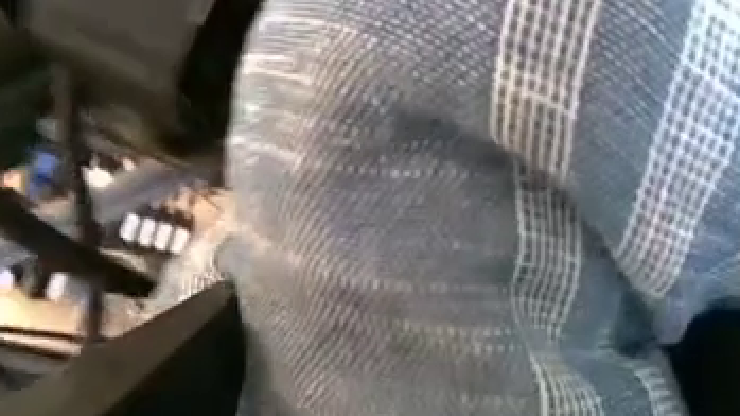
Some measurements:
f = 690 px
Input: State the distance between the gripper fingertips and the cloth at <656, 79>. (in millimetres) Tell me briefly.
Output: From the fingertips, the distance to the cloth at <656, 79> comes to 54 mm.
